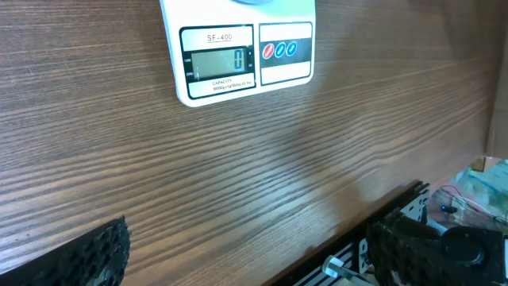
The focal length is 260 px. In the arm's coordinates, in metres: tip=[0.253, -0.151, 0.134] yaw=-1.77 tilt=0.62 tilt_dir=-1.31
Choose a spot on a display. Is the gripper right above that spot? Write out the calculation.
Display: pixel (217, 63)
Where the gripper would land: (159, 153)
Offset right in the image ≈ 0.047 m
Offset up in the image ≈ 0.075 m
Image right, in the arm's axes = (cos(yaw), sin(yaw)) = (cos(-1.77), sin(-1.77)) = (-0.198, -0.980)
Image up, in the arm's axes = (-sin(yaw), cos(yaw)) = (0.980, -0.198)
Move = offset right × image right + offset up × image up = 0.047 × (-0.198, -0.980) + 0.075 × (0.980, -0.198) = (0.064, -0.061) m
New position = tip + move = (0.253, -0.151) + (0.064, -0.061) = (0.317, -0.212) m
Length of the move = √(0.064² + (-0.061)²) = 0.088 m
Lined up (within 0.02 m)? 0.088 ≥ 0.02, so no
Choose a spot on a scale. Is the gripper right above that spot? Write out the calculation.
Scale: pixel (240, 42)
Where the gripper would land: (159, 153)
Offset right in the image ≈ 0.068 m
Offset up in the image ≈ 0.093 m
Image right, in the arm's axes = (cos(yaw), sin(yaw)) = (cos(-1.77), sin(-1.77)) = (-0.198, -0.980)
Image up, in the arm's axes = (-sin(yaw), cos(yaw)) = (0.980, -0.198)
Move = offset right × image right + offset up × image up = 0.068 × (-0.198, -0.980) + 0.093 × (0.980, -0.198) = (0.078, -0.085) m
New position = tip + move = (0.253, -0.151) + (0.078, -0.085) = (0.331, -0.236) m
Length of the move = √(0.078² + (-0.085)²) = 0.115 m
Lined up (within 0.02 m)? 0.115 ≥ 0.02, so no
